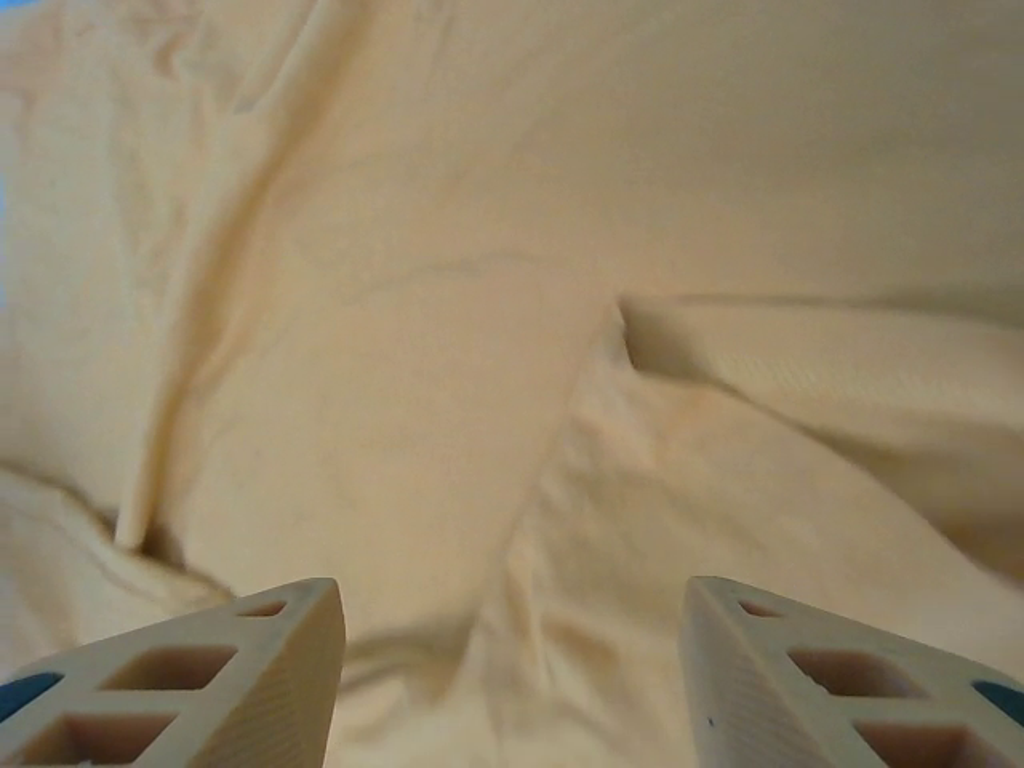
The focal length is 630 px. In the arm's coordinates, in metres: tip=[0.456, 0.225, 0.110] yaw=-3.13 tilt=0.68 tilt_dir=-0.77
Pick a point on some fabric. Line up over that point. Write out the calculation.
Fabric: pixel (509, 319)
Going straight down, the gripper lands at: (685, 498)
Gap right in the picture ~ -0.055 m
Gap up in the picture ~ 0.053 m
Picture right, in the arm's axes = (cos(yaw), sin(yaw)) = (cos(-3.13), sin(-3.13)) = (-1.000, -0.012)
Picture up, in the arm's axes = (-sin(yaw), cos(yaw)) = (0.012, -1.000)
Move = gap right * picture right + gap up * picture up = -0.055 * (-1.000, -0.012) + 0.053 * (0.012, -1.000) = (0.056, -0.052) m
Goal = tip + move = (0.456, 0.225) + (0.056, -0.052) = (0.512, 0.173) m
Length of the move = sqrt(0.056**2 + (-0.052)**2) = 0.076 m
Lined up before moving (within 0.02 m)? 0.076 >= 0.02, so no
